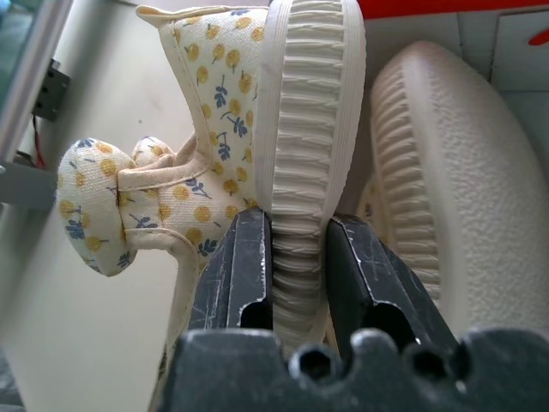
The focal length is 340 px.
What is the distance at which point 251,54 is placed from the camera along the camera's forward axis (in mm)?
101

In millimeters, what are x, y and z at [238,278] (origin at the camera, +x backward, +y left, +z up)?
(-65, 6, -14)

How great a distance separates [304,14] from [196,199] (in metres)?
0.069

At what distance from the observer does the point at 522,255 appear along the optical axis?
0.102m

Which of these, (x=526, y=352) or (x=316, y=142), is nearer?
(x=526, y=352)

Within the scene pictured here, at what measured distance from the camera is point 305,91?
83 mm

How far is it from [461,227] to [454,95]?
47mm

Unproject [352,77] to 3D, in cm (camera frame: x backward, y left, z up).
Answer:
(-8.3, -2.0, 3.1)

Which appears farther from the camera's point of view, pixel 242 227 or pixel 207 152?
pixel 207 152

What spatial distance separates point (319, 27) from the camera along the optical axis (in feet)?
0.272

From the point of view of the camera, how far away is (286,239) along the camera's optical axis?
0.281ft

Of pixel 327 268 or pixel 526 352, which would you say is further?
pixel 327 268

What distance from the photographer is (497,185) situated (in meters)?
0.107

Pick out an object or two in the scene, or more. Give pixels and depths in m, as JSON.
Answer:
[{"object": "cream shoe", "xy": [315, 103], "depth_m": 0.083}]

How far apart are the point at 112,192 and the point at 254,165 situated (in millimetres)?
60

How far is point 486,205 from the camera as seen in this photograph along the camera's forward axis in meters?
0.105

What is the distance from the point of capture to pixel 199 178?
0.408ft

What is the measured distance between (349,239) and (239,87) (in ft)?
0.202
